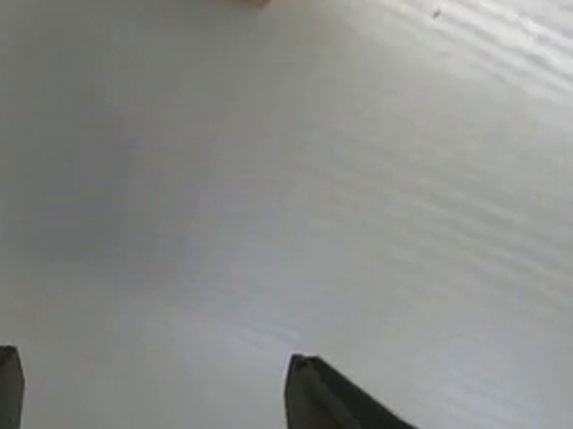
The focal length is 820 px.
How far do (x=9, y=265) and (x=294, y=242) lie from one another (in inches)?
3.46

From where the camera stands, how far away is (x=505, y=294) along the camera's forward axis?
0.821ft

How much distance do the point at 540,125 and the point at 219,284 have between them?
0.327ft

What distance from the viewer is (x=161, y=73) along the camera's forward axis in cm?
22.8

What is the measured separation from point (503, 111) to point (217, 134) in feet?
0.254

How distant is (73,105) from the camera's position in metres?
0.230

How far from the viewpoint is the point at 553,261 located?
248 mm

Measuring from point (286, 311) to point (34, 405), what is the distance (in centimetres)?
9.0

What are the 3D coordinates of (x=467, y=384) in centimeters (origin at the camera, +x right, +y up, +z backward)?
(5.5, -5.2, -26.0)

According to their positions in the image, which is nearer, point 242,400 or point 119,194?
point 119,194

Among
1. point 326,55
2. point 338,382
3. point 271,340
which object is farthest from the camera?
point 271,340

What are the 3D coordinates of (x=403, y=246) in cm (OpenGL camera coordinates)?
(3.3, -1.0, -24.5)

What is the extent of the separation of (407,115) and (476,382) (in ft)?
0.283

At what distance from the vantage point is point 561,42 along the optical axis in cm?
22.8

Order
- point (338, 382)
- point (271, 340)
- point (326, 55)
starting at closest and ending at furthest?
1. point (338, 382)
2. point (326, 55)
3. point (271, 340)

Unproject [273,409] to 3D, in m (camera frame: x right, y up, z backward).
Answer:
(-0.004, -0.062, -0.262)

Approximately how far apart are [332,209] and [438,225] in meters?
0.030

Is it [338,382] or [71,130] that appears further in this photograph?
[71,130]

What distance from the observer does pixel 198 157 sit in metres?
0.235

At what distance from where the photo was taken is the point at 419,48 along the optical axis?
22.8 centimetres

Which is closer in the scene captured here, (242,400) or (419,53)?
(419,53)

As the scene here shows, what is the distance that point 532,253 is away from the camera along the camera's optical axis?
0.246 meters

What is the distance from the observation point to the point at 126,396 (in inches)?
10.24
